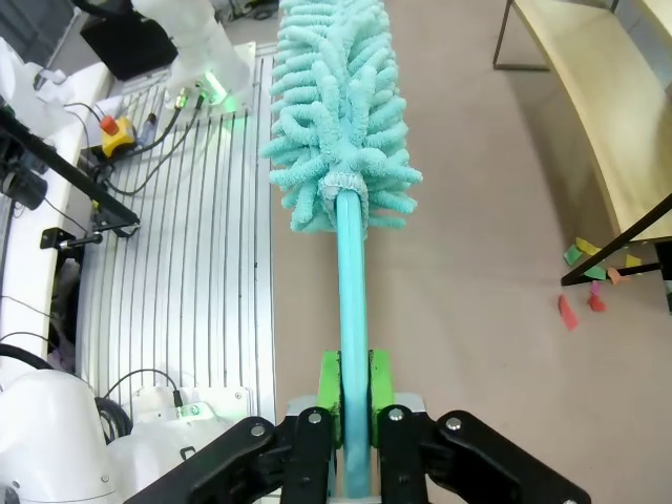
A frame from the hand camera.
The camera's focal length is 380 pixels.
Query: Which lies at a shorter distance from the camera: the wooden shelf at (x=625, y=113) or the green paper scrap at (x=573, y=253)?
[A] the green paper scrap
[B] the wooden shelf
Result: B
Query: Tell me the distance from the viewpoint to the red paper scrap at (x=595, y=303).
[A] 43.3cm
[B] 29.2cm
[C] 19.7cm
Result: A
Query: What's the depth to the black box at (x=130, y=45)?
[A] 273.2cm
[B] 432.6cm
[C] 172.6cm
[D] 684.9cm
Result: C
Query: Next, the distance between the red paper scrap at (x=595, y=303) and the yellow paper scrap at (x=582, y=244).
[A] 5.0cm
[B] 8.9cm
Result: B
